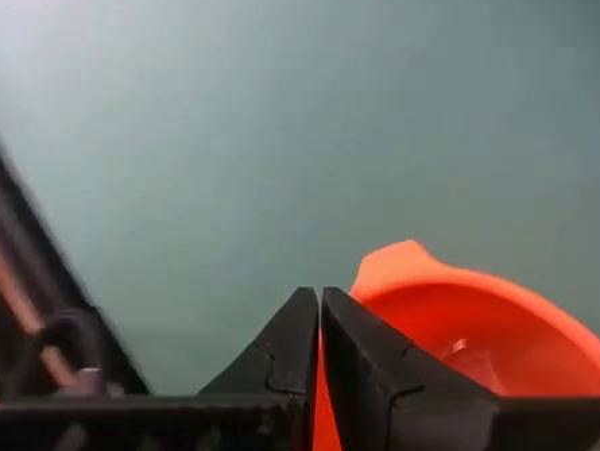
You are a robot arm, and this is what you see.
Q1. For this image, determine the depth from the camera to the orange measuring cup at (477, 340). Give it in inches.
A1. 5.1 inches.

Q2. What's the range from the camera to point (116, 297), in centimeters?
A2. 16.7 centimeters.

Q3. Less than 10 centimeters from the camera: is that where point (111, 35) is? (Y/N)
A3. N.

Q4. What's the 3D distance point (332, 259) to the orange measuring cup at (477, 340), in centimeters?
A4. 4.9 centimeters.

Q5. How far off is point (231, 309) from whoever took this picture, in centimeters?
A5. 15.4 centimeters.

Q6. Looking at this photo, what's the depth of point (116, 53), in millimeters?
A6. 156 millimeters.

